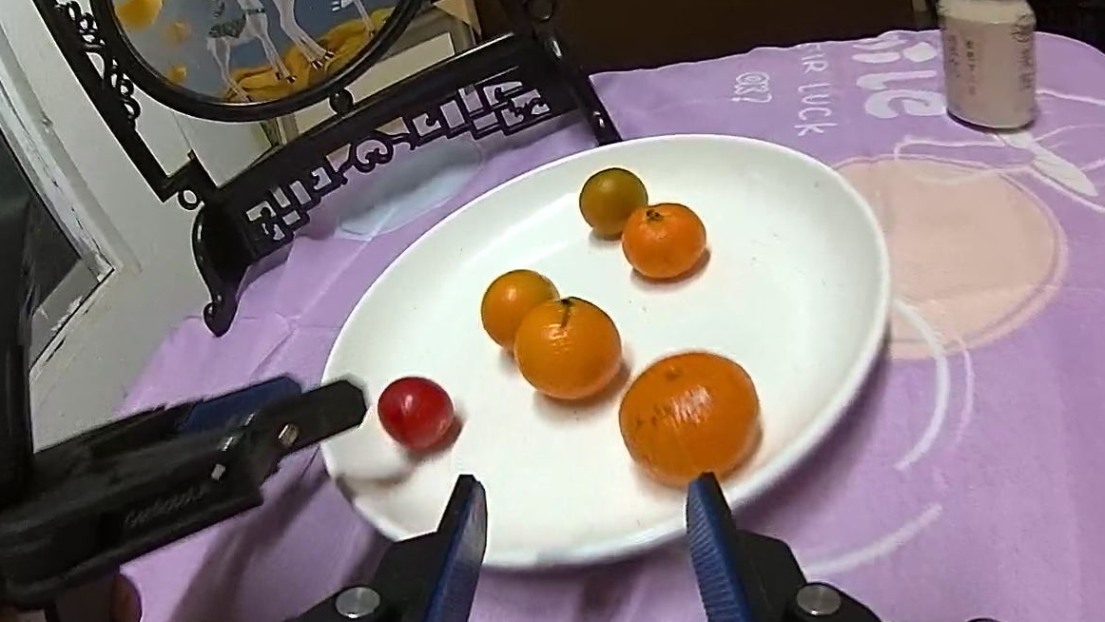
<question>Tell me the distance between the camera and the cloth @ [1061, 367].
a) 11.0 cm
b) 16.6 cm</question>
<answer>b</answer>
<question>Looking at the red fruit @ [416, 414], how wide is it?
a) 3.2 cm
b) 1.5 cm
c) 6.8 cm
d) 0.7 cm</question>
<answer>a</answer>
<question>How far does the white oval plate @ [791, 290] sit from the red fruit @ [416, 414]?
a) 9.9 cm
b) 16.4 cm</question>
<answer>b</answer>
